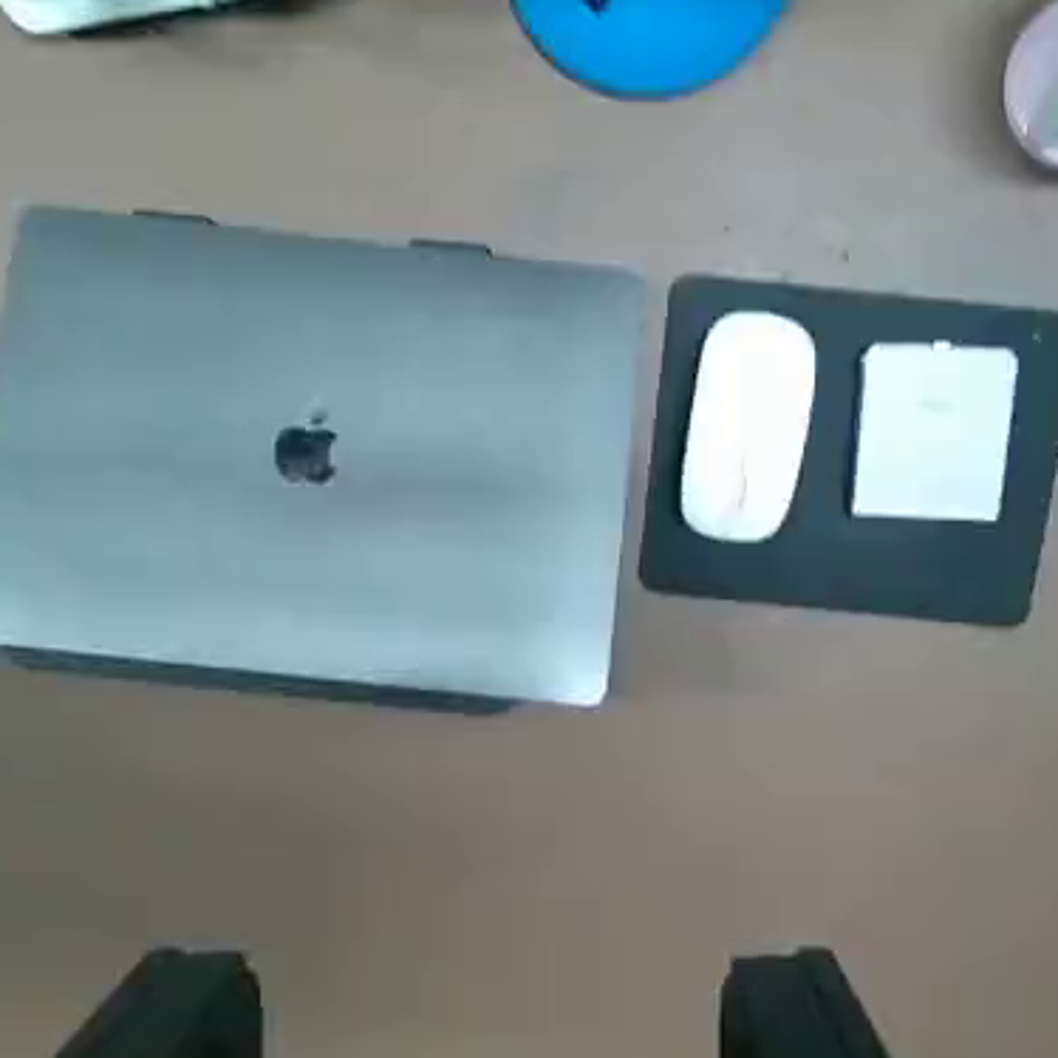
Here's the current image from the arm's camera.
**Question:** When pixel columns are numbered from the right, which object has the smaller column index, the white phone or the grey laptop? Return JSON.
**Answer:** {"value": "the white phone"}

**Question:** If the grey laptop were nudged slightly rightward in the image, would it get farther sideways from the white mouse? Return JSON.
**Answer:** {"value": "no"}

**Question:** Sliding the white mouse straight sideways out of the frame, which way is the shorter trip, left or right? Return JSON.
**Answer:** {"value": "right"}

